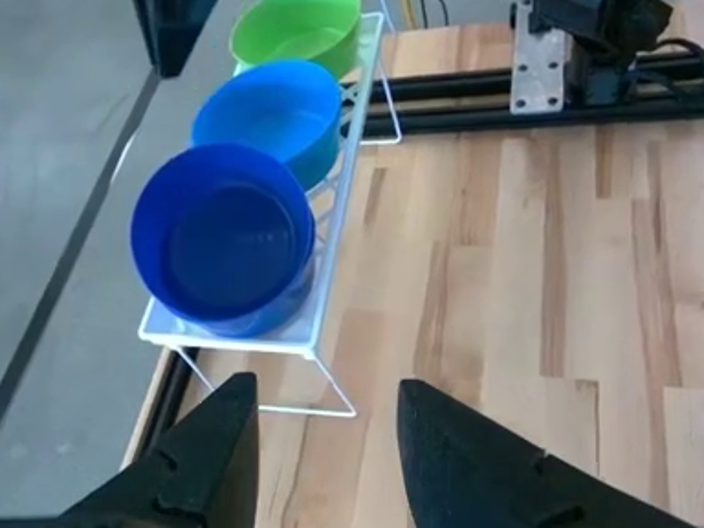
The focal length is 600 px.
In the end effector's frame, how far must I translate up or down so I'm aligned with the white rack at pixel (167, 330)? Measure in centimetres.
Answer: The TCP, moving up or down in the gripper's frame to center on the white rack at pixel (167, 330), needs to go 11.1 cm down.
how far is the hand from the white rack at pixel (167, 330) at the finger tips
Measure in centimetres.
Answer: The white rack at pixel (167, 330) is 32.7 cm away.
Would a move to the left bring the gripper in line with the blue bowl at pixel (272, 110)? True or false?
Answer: True
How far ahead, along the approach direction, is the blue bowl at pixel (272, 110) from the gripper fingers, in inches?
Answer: 16.6 in.
